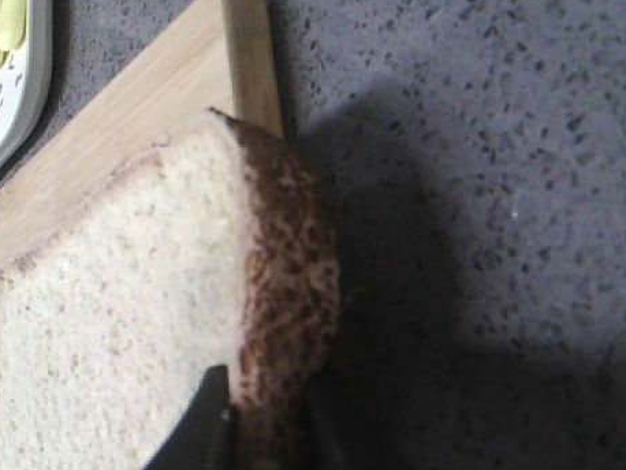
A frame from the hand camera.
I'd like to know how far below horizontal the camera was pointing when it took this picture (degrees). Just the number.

44

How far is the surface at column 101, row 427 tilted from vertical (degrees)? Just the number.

90

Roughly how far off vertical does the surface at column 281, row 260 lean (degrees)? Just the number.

14

